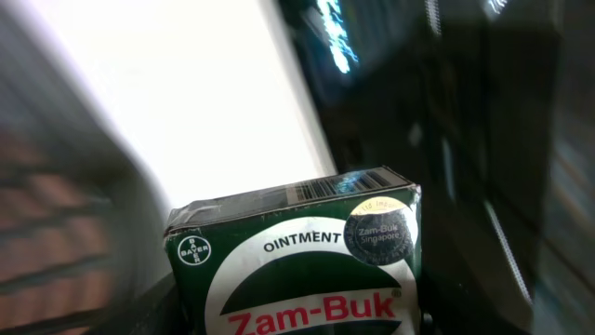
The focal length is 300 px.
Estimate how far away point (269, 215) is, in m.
0.06
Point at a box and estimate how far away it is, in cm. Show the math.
Pixel: (294, 255)
Edge pixels: (166, 252), (420, 250)
Span in pixels = sqrt((420 - 166)^2 + (252 - 250)^2) = 254 px
Physical span: about 5.6 cm
Depth = focal length * physical span / span in pixels = 300 * 5.6 / 254 = 6.6 cm
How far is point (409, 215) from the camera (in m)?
0.07
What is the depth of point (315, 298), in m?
0.07
